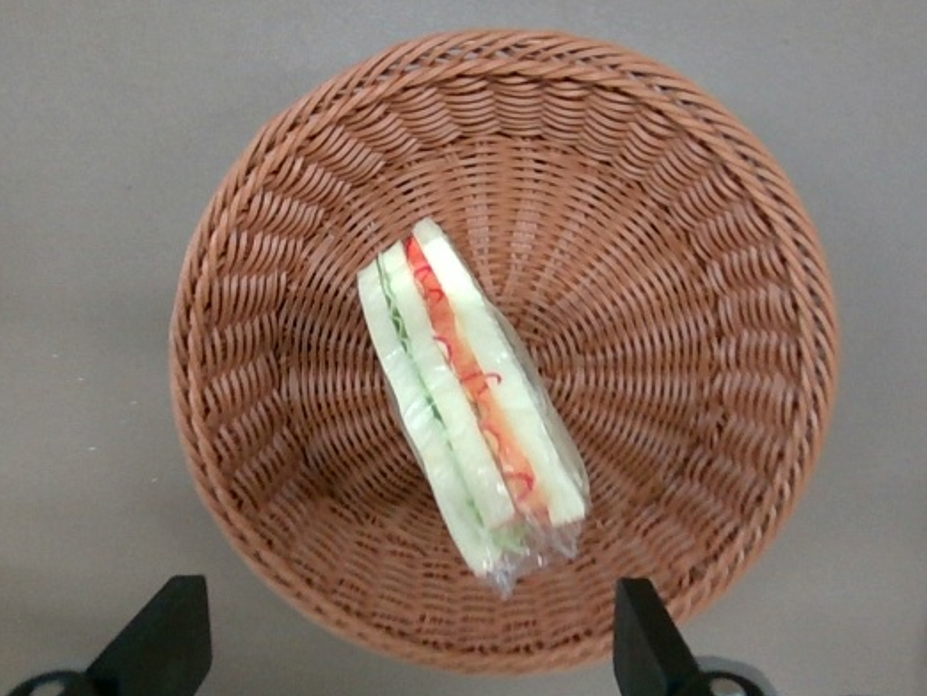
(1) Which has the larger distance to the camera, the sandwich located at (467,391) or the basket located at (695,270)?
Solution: the basket
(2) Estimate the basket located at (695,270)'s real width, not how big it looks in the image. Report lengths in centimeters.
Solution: ~28.8 cm
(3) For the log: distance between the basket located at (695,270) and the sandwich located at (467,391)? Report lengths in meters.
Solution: ~0.142 m
